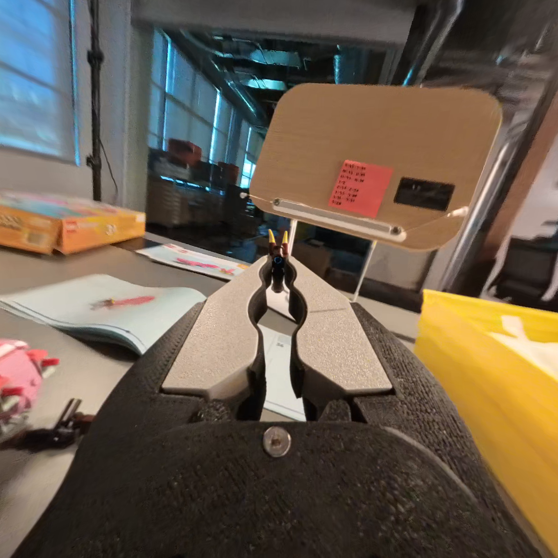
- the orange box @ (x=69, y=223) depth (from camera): 0.39 m
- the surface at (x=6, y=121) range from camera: 2.18 m
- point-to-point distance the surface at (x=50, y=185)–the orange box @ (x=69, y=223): 3.22 m
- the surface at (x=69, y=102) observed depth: 2.60 m
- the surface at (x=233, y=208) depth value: 3.92 m
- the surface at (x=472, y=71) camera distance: 2.60 m
